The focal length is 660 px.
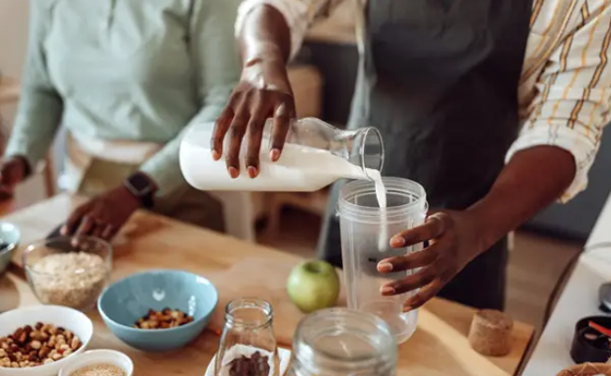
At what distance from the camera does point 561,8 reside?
113 cm

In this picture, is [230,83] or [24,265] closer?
[24,265]

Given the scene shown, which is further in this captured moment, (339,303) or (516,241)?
(516,241)

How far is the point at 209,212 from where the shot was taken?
172cm

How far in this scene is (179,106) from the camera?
62.4 inches

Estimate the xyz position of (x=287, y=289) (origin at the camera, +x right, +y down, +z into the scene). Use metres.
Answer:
(-0.03, 0.18, 1.20)

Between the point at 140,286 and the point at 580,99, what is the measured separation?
813 mm

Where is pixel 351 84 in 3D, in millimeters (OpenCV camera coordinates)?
(215, -490, 3123)

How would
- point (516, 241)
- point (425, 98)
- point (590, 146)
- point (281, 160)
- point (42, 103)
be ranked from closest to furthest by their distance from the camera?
point (281, 160), point (590, 146), point (425, 98), point (42, 103), point (516, 241)

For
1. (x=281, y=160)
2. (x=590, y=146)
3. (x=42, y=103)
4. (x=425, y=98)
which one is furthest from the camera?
(x=42, y=103)

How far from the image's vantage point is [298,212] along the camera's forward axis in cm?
343

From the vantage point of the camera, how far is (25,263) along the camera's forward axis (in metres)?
1.16

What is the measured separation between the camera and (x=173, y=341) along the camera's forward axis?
1.00 metres

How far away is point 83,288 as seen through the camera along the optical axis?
112 cm

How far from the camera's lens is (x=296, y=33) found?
4.30 feet

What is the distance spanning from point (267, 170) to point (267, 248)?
451 mm

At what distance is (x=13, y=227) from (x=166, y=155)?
1.15 ft

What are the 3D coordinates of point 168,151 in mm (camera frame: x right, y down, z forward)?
(-309, -82, 1493)

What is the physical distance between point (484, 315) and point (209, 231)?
64 cm

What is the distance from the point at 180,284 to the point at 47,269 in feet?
0.78

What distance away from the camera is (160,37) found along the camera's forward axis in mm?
1525

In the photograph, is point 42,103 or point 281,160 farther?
point 42,103

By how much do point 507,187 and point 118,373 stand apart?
2.11 feet
